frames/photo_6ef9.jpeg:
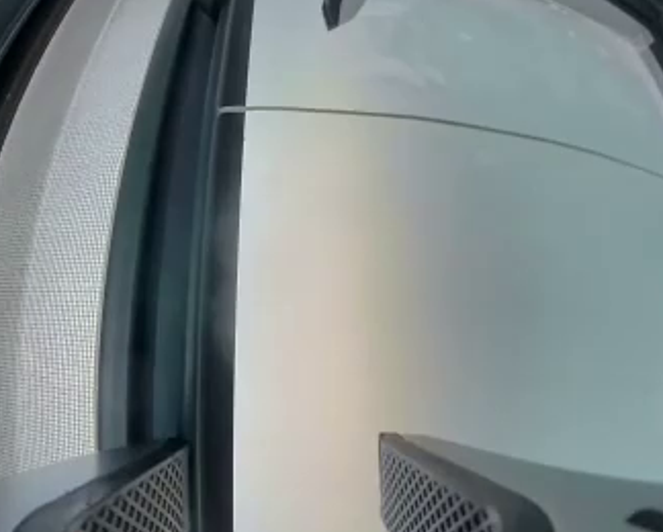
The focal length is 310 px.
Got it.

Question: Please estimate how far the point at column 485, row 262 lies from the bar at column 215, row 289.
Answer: 6.8 inches.

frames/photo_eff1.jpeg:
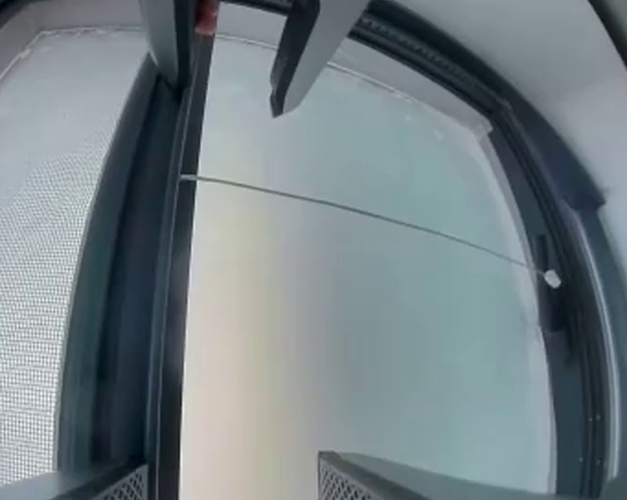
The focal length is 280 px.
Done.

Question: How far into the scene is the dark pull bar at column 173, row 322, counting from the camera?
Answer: 4.1 inches.

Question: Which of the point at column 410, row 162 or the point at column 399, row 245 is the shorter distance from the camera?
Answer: The point at column 399, row 245.

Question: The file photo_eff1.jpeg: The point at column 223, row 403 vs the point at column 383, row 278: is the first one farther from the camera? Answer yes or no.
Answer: No.

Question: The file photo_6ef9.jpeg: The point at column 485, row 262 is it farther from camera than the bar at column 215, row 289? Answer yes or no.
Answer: Yes.

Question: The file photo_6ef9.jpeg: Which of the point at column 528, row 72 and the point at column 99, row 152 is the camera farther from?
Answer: The point at column 528, row 72.

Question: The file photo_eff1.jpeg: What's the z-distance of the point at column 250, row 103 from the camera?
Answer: 11.9 inches.

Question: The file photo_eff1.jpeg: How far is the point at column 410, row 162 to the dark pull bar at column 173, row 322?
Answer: 14.4 inches.

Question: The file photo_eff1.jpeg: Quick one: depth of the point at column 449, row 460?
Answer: 8.2 inches.

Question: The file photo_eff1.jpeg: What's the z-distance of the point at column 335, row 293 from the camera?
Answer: 9.0 inches.

